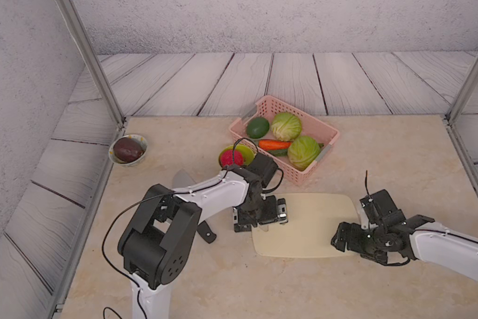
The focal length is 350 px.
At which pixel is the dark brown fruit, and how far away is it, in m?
(126, 149), 1.065 m
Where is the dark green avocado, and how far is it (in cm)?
(257, 127), 115.0 cm
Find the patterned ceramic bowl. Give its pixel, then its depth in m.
(142, 139), 1.118 m
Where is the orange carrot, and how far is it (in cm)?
(265, 144), 112.0 cm
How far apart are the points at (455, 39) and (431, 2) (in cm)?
16.0
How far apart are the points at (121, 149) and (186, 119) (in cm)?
25.7
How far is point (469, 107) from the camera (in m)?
1.193
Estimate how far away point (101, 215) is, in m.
1.001
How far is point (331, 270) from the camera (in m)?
0.885
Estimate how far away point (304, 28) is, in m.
1.019
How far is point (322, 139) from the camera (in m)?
1.140
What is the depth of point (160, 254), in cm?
51.4
